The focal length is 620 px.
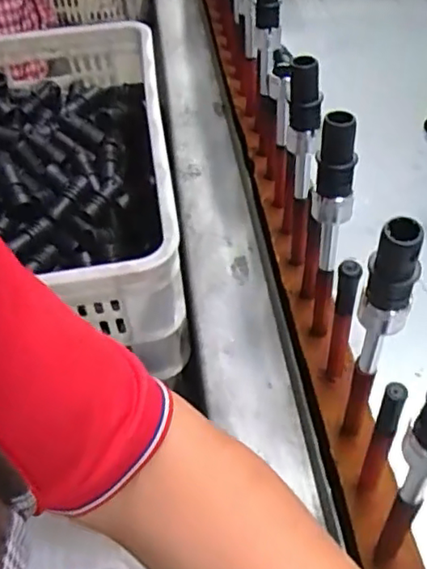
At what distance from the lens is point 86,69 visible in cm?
96.6

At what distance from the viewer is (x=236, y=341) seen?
65.2 centimetres

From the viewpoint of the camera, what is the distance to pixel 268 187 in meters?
0.789

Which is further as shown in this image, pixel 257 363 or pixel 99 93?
pixel 99 93

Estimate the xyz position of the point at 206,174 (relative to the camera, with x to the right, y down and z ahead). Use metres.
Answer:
(-0.009, -0.152, 0.841)

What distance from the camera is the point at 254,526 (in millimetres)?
324

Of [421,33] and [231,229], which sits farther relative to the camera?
[421,33]

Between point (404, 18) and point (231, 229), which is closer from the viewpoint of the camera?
point (231, 229)

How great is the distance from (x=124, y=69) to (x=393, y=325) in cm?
70.9

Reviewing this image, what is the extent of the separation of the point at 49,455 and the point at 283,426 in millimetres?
322

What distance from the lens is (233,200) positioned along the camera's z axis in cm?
80.6

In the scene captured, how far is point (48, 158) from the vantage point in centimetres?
85.7

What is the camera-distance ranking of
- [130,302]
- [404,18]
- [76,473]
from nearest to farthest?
1. [76,473]
2. [130,302]
3. [404,18]

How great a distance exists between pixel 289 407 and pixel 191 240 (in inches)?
10.19

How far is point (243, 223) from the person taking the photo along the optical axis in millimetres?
770

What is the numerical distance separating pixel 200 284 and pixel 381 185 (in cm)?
34.7

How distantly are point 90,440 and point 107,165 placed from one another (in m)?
0.601

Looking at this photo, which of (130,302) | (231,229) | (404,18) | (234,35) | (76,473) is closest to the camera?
(76,473)

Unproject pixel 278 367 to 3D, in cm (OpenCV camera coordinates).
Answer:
(6.6, 8.3, 62.9)

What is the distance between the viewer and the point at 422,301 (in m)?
0.683

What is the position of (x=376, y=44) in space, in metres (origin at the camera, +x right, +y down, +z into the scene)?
(0.318, -0.468, 1.172)

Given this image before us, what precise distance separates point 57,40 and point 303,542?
0.826m

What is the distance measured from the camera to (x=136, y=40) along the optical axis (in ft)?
3.016
